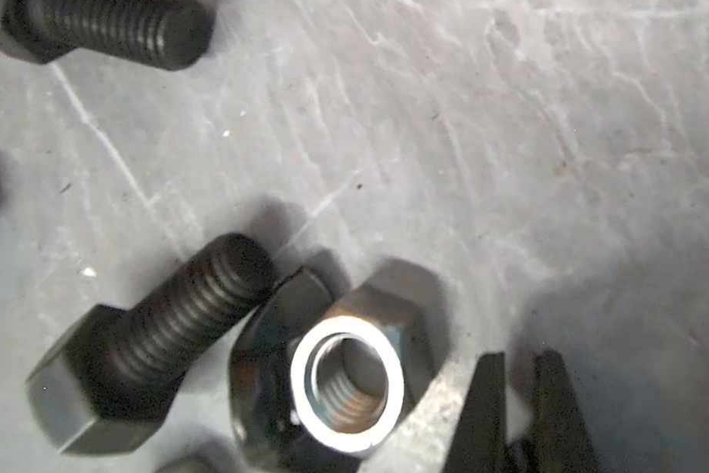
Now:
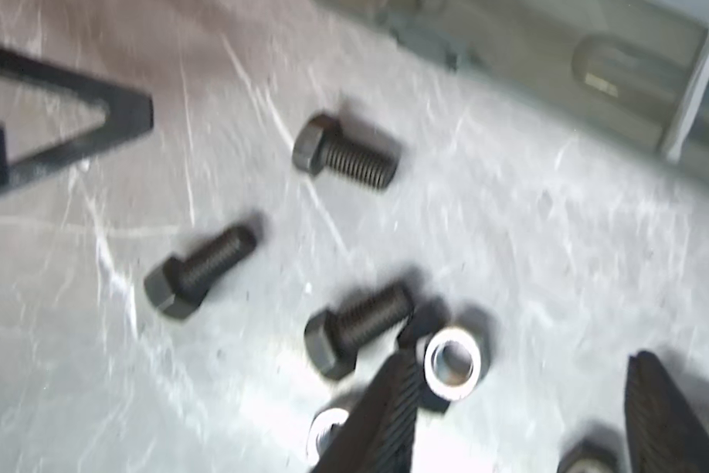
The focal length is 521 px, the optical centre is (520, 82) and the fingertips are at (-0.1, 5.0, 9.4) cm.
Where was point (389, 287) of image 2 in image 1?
[205, 256]
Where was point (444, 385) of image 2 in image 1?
[337, 428]
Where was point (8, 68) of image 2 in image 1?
out of view
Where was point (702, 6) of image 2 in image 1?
out of view
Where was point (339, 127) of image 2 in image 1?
out of view
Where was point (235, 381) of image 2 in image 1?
out of view
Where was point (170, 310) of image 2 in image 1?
out of view
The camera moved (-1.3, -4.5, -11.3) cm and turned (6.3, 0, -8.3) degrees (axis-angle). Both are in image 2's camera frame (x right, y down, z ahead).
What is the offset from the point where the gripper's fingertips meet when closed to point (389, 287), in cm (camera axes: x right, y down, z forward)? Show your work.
Match in image 1: (205, 256)
Lens distortion: small
With the camera's turn undone = (205, 256) rotated by (-6.3, 0, 8.3) degrees = (166, 272)
Parallax in x = 166 − 389 = -223 px
Pixels from centre = 166 − 520 = -354 px
Depth = (focal length × move right − pixels from centre × move ahead) ÷ parallax = (521 × (-1.3) − (-354) × (-11.3)) ÷ (-223) = (-677.3 − 4000.2) ÷ (-223) = -4677.5 ÷ (-223) = 21.0 cm
Right of the camera ≈ -5.3 cm
Down from the camera ≈ 7.8 cm
From the fingertips = (right, down, depth) − fingertips = (-5.3, 7.8, 21.0) − (-0.1, 5.0, 9.4) = (-5.2, 2.8, 11.6) cm
Between the fingers? no
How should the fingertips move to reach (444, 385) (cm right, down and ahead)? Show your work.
Match in image 1: (337, 428)
Lens distortion: small
With the camera's turn undone = (337, 428) rotated by (-6.3, 0, 8.3) degrees = (266, 483)
Parallax in x = 266 − 444 = -178 px
Pixels from centre = 266 − 520 = -254 px
Depth = (focal length × move right − pixels from centre × move ahead) ÷ parallax = (521 × (-1.3) − (-254) × (-11.3)) ÷ (-178) = (-677.3 − 2870.2) ÷ (-178) = -3547.5 ÷ (-178) = 19.9 cm
Right of the camera ≈ -2.9 cm
Down from the camera ≈ 10.9 cm
From the fingertips = (right, down, depth) − fingertips = (-2.9, 10.9, 19.9) − (-0.1, 5.0, 9.4) = (-2.8, 5.9, 10.5) cm
Between the fingers? no
